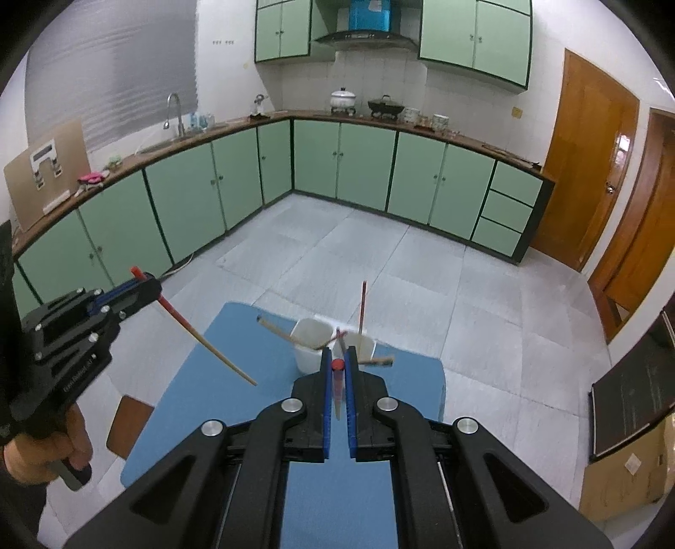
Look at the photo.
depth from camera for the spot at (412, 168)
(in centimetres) 173.9 centimetres
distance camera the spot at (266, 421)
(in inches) 2.7 inches
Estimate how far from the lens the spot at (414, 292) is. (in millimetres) 1491 millimetres
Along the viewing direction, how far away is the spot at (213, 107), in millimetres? 1649 millimetres
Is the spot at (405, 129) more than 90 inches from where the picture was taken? No
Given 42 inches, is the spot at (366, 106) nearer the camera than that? No
